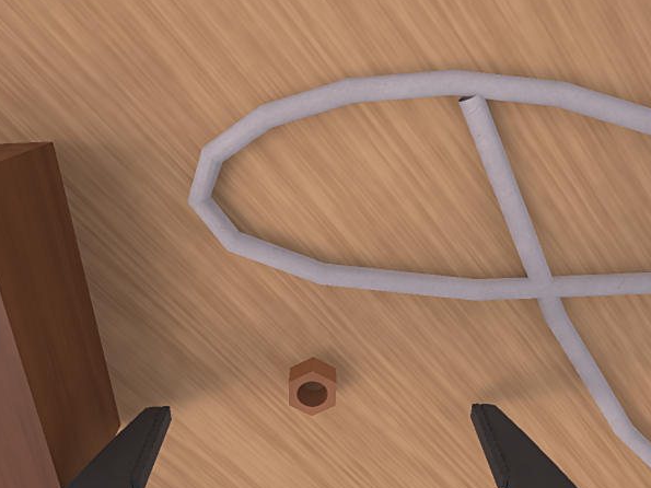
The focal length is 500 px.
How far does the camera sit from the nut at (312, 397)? The nut at (312, 397) sits about 14.2 cm away.
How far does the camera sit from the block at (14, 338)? The block at (14, 338) sits about 10.2 cm away.
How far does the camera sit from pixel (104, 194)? Pixel (104, 194) sits about 12.2 cm away.
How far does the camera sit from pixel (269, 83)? Pixel (269, 83) sits about 11.2 cm away.
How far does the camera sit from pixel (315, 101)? Pixel (315, 101) sits about 10.8 cm away.
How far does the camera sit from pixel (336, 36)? Pixel (336, 36) sits about 10.9 cm away.
